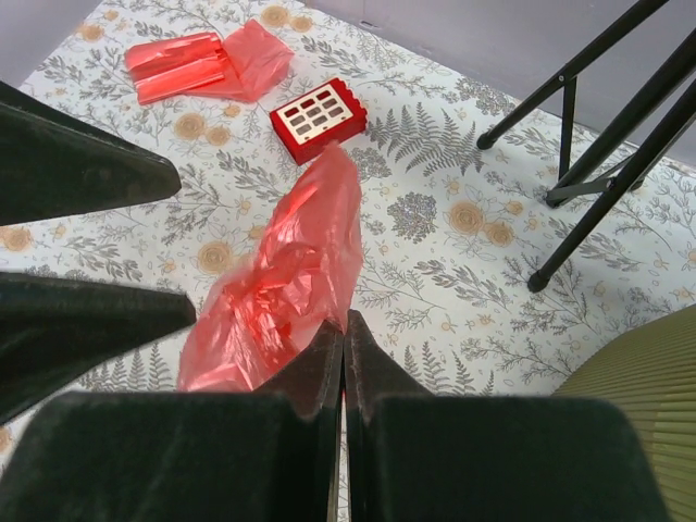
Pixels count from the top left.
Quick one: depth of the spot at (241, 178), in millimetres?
513 mm
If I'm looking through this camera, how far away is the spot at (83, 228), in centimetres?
50.0 cm
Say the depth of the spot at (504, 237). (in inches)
18.9 in
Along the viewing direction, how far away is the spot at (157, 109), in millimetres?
548 mm
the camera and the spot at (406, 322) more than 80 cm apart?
no
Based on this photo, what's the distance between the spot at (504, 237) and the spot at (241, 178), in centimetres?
31.3 cm
